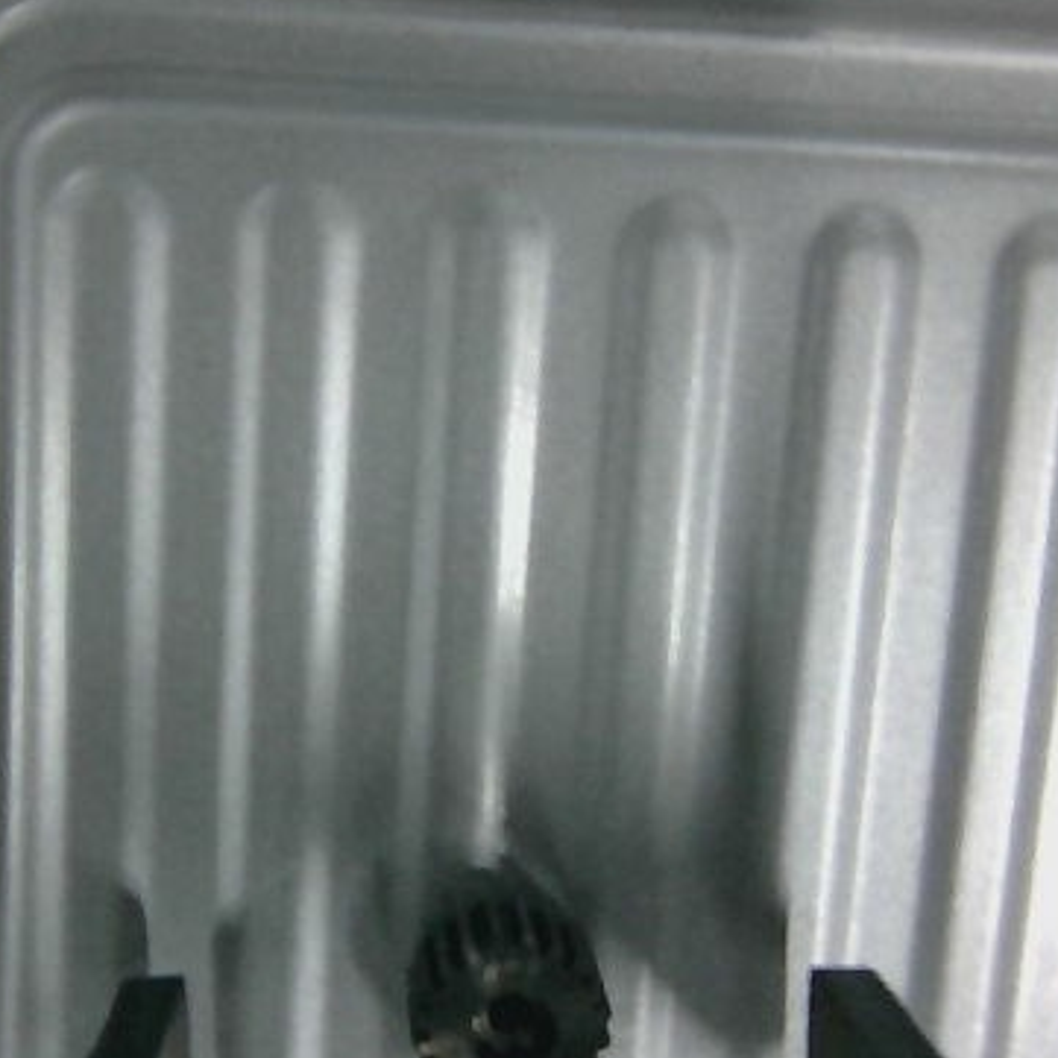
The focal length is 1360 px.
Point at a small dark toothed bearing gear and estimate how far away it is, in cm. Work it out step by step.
Position in the image: (508, 1003)
Edge pixels: (410, 1023), (594, 962)
Size in the image = √((594 - 410)² + (1023 - 962)²) = 194 px
Actual size ≈ 2.1 cm
Distance from the camera = focal length × actual size / size in the image = 1360 × 2.1 / 194 = 14.7 cm
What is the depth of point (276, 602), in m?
0.151
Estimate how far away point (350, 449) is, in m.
0.149
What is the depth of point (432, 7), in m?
0.141
